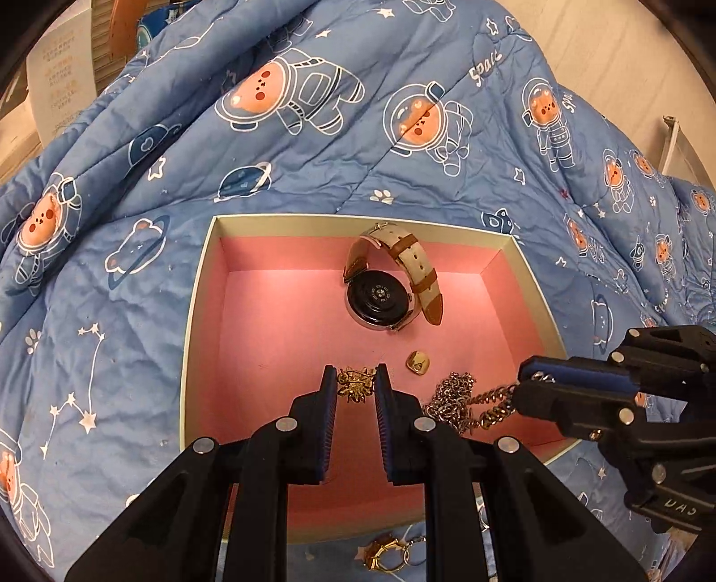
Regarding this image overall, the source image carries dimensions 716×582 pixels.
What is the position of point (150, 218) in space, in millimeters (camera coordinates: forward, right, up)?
(163, -162, 65)

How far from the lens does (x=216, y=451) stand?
62 millimetres

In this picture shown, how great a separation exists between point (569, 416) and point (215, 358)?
16.4 centimetres

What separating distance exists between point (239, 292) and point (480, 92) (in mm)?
298

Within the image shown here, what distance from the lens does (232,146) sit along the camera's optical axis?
0.171 meters

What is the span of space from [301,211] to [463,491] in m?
0.201

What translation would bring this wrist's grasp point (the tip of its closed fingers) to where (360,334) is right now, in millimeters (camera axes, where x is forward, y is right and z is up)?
(33, 2, 15)

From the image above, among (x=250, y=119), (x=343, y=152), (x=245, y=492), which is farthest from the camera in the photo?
(x=343, y=152)

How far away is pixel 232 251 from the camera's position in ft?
0.492

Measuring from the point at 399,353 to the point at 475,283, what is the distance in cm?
9.3

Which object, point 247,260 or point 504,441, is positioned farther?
point 247,260

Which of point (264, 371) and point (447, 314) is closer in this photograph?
point (264, 371)

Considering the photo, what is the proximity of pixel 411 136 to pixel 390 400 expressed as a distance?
22.6 centimetres

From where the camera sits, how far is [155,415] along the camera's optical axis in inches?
4.24

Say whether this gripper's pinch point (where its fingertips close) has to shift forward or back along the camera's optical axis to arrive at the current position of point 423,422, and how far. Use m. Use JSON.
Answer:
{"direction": "back", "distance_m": 0.052}

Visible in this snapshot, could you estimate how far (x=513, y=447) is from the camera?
6.3 centimetres

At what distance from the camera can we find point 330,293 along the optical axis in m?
0.173

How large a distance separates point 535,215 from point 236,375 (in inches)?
13.83

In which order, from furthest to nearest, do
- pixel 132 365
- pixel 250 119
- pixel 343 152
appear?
pixel 343 152 → pixel 250 119 → pixel 132 365

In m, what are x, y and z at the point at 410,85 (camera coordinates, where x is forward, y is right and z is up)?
(0.183, 0.047, 0.190)

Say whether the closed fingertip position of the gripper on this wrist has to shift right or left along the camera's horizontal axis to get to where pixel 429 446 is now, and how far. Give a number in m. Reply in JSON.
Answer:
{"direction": "right", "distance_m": 0.021}

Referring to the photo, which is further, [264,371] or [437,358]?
[437,358]

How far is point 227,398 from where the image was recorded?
127 mm

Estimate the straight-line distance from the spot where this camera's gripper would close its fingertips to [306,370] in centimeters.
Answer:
3.1

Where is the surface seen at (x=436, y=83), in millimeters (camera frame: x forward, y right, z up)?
(184, 72, 199)

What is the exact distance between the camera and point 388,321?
0.163 m

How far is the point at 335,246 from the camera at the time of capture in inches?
6.41
